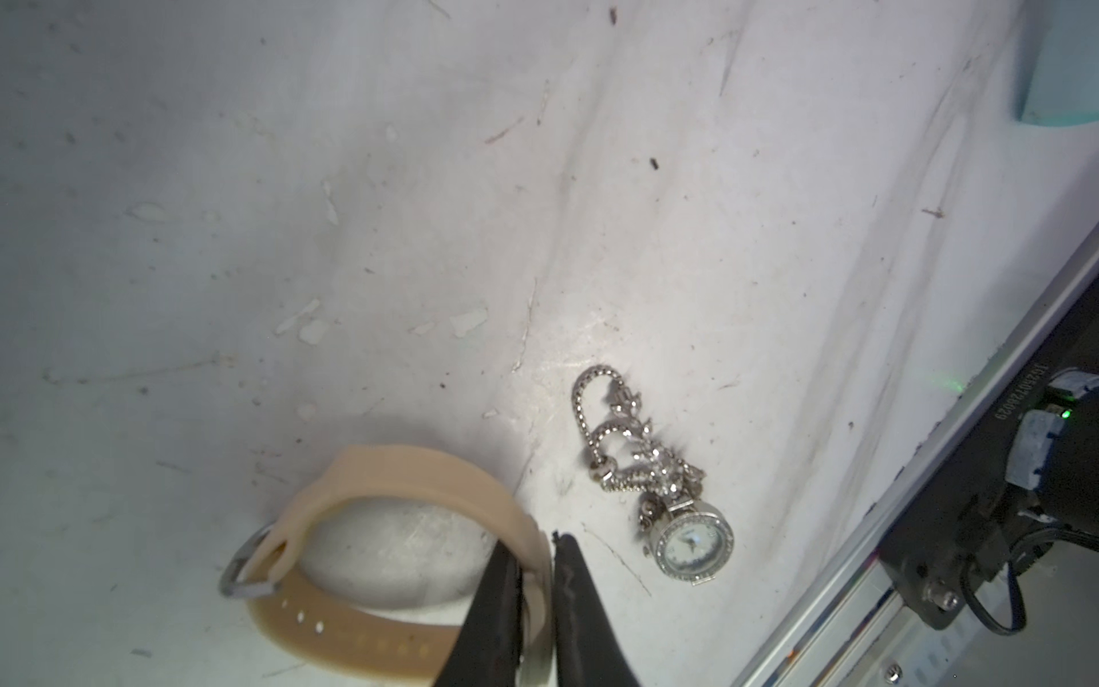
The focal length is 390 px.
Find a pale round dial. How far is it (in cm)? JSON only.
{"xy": [692, 545], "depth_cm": 12.7}
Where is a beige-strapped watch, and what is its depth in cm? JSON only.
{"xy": [364, 645], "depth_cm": 10.4}
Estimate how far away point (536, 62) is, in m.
0.094
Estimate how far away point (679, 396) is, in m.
0.127
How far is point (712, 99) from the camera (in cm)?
11.0
